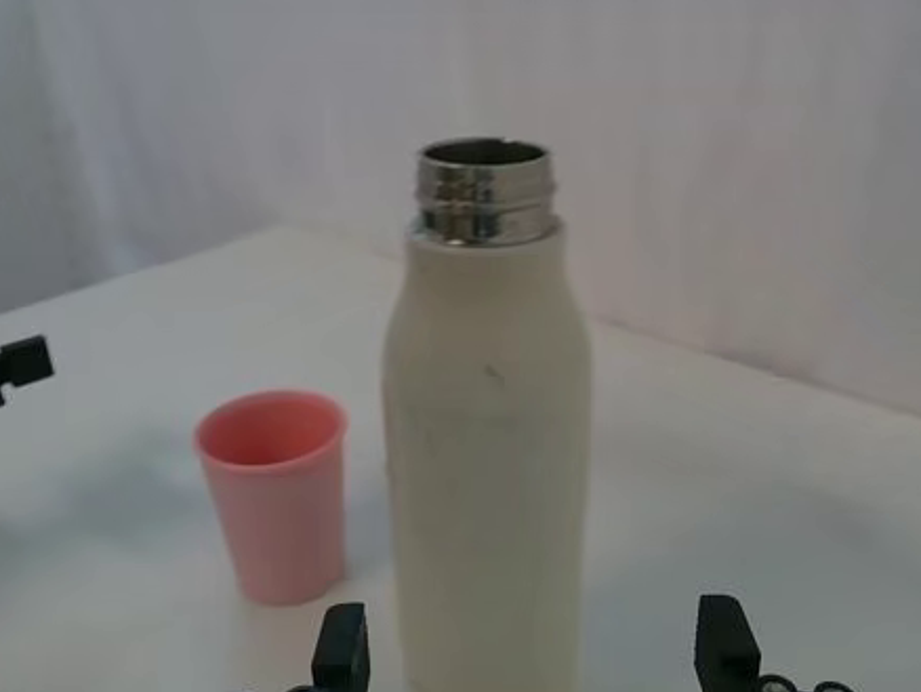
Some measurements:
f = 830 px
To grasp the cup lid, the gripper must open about 2.2 in.
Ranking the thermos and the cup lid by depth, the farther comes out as the cup lid.
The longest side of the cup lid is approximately 3.9 in.
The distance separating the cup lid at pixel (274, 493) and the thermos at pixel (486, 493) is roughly 5.3 in.
